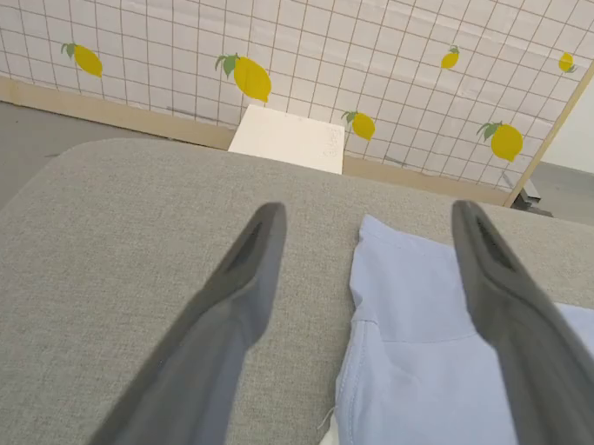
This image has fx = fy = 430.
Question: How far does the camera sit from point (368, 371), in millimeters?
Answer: 282 mm

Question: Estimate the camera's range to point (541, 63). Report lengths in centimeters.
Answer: 74.9 cm

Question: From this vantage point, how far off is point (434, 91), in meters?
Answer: 0.818 m

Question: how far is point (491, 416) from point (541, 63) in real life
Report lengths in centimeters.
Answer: 72.9 cm

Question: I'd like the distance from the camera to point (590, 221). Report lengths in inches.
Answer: 40.2 in

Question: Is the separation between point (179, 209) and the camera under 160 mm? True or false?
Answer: False

